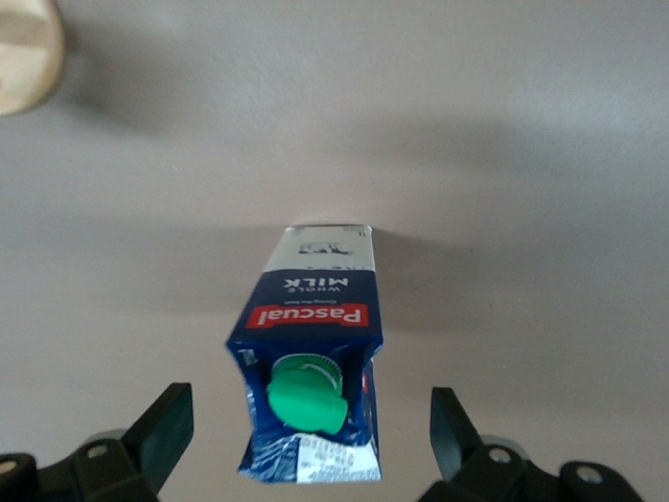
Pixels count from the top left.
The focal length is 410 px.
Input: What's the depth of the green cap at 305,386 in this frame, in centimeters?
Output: ~17 centimeters
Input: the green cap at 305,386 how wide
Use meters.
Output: ~0.03 meters
